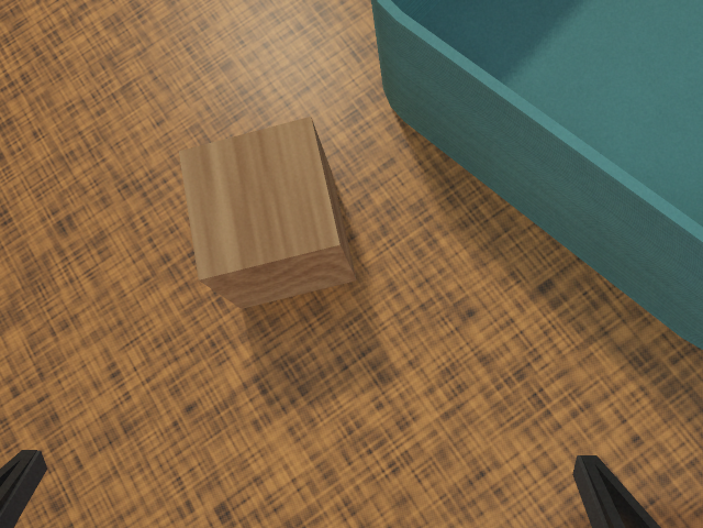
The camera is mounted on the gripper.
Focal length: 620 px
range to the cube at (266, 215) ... 8.1 inches
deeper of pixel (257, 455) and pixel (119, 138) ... Pixel (119, 138)
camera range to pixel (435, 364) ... 9.1 inches
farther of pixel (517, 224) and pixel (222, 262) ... Pixel (517, 224)
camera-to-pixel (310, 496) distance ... 8.9 inches
